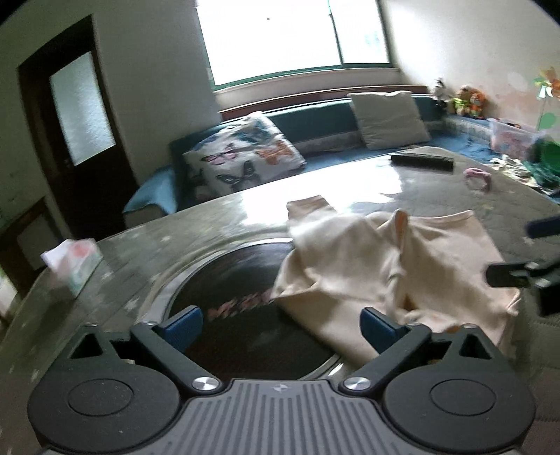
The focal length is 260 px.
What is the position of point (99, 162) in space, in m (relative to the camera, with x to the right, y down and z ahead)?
(-1.607, -0.733, 1.754)

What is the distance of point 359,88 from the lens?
214.5 centimetres

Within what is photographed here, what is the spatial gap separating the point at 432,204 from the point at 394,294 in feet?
0.879

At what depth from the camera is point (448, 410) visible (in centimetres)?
4.3

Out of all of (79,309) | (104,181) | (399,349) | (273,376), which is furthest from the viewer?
(104,181)

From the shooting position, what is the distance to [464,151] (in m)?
1.406

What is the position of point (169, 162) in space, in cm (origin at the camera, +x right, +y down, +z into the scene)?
(-87.0, -63.8, 176.4)

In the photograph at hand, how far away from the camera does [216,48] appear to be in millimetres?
1956

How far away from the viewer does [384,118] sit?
1.697 m

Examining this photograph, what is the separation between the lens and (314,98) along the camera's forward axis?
6.689ft

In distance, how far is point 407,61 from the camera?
2047 mm

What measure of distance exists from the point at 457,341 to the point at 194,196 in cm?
160.0

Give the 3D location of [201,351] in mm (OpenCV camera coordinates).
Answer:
(-83, 108, 239)

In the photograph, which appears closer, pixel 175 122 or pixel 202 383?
pixel 202 383

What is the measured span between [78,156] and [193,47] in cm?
150.4

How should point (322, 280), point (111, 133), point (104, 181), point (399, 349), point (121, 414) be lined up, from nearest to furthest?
point (121, 414), point (399, 349), point (322, 280), point (111, 133), point (104, 181)

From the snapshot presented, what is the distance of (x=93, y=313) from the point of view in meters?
0.305

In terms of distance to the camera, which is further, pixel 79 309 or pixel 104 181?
pixel 104 181

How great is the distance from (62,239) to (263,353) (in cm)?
260.7

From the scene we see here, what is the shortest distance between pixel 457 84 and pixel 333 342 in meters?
2.585

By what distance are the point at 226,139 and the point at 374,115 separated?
112.0 cm

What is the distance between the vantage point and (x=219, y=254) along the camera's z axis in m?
0.374
